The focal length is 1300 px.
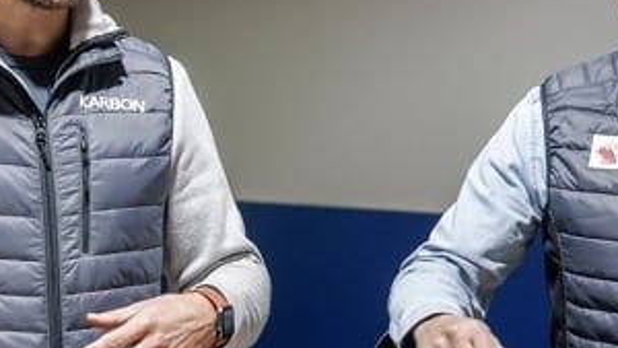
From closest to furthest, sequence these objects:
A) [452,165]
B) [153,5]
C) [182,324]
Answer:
1. [182,324]
2. [452,165]
3. [153,5]

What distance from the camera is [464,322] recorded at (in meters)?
1.77

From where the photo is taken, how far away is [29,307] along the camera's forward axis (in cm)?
181

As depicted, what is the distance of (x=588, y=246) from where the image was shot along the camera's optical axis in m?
1.94

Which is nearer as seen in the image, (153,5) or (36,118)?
(36,118)

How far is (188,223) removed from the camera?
201 cm

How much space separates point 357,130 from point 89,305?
152 cm

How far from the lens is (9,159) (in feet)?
6.01

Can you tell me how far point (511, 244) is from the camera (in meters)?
2.03

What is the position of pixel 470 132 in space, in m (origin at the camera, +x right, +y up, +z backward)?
(0.38, 0.10, -3.04)

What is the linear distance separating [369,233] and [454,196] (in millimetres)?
260

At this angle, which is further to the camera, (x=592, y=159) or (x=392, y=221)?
(x=392, y=221)

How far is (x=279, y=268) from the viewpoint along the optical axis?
344 centimetres

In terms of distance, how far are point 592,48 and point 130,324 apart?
143 centimetres

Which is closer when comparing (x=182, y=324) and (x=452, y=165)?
(x=182, y=324)

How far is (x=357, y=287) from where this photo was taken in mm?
3241

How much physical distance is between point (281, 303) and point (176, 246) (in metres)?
1.43

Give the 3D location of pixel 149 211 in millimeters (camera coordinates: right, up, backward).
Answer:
(-236, -55, -1921)

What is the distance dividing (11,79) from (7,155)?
0.36 feet

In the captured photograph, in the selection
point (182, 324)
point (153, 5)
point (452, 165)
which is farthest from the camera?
point (153, 5)

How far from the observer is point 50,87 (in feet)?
6.32

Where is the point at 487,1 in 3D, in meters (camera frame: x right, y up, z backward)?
(0.41, 0.40, -2.98)

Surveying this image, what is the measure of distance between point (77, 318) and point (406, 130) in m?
1.47
